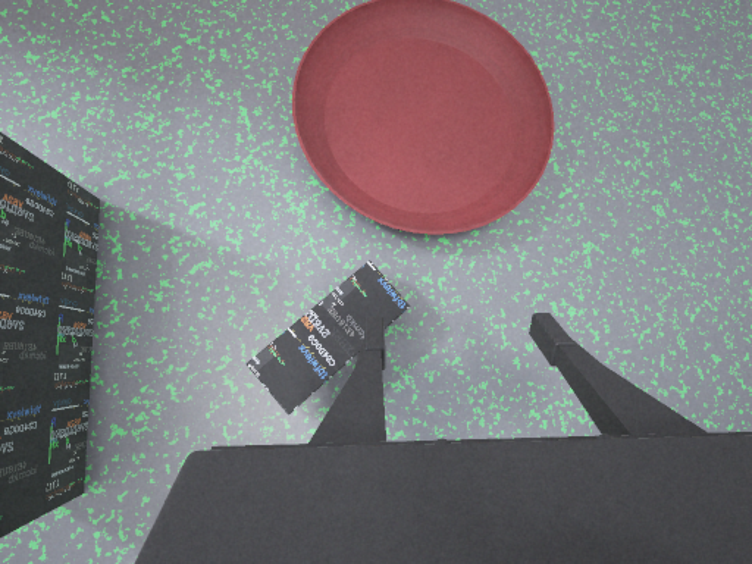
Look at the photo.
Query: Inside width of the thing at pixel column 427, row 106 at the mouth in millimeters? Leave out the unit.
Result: 182
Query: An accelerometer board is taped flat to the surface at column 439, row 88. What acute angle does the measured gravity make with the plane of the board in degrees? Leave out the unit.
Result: 90
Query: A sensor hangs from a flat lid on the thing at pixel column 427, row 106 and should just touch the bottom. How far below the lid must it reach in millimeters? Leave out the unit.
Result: 17
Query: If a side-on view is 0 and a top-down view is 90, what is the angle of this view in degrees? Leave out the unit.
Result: 77
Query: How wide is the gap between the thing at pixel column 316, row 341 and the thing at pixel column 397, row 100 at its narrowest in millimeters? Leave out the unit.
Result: 27
